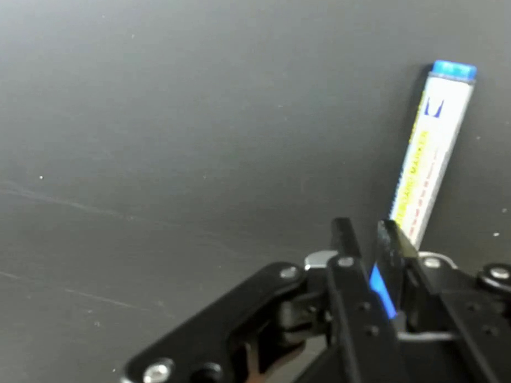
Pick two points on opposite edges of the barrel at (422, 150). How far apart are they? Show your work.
Actual size ≈ 1.9 cm
Opposite edges: (407, 146), (449, 158)
Size in pixels = √((449 − 407)² + (158 − 146)²) = 44 px
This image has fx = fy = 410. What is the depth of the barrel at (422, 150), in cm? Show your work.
Depth = focal length × actual size / size in pixels = 410 × 1.9 / 44 = 17.7 cm
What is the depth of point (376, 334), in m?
0.09
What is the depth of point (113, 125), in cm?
20.3
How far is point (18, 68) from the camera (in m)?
0.20
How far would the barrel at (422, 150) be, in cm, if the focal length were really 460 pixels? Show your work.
Depth = focal length × actual size / size in pixels = 460 × 1.9 / 44 = 19.9 cm
